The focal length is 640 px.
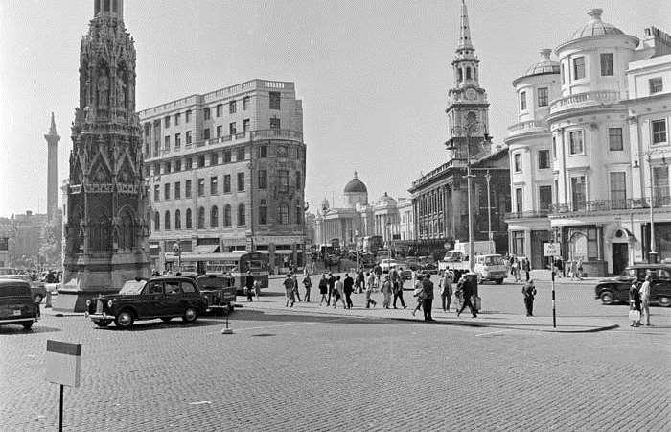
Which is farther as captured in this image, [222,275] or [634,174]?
[634,174]

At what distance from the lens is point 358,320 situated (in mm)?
24453

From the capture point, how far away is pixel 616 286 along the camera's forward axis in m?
28.7

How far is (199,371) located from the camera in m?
13.9

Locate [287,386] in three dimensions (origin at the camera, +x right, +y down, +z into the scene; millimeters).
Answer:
(-914, 3214, 12141)

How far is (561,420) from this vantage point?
949cm

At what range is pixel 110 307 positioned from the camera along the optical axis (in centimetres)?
2255

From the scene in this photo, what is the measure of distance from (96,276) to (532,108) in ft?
157

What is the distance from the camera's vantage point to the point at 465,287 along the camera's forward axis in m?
24.8

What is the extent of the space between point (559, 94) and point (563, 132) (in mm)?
13814

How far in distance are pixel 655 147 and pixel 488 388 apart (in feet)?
131

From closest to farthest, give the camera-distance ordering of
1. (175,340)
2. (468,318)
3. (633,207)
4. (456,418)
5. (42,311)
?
1. (456,418)
2. (175,340)
3. (468,318)
4. (42,311)
5. (633,207)

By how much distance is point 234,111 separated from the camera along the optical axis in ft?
261

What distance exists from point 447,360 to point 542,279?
38041 mm

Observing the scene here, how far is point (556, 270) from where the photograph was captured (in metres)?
50.0

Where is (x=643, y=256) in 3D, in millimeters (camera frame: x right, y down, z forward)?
(21829, 2886, 45531)

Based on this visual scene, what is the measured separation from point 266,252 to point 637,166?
42.4 meters

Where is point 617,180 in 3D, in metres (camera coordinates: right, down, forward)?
(21.19, -2.63, 48.25)

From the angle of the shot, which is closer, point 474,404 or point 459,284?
point 474,404

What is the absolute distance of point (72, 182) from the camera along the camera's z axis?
33562mm

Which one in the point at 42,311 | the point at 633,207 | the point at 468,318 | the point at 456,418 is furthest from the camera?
the point at 633,207

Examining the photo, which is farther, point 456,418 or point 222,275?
point 222,275

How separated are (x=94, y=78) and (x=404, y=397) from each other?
28183 mm
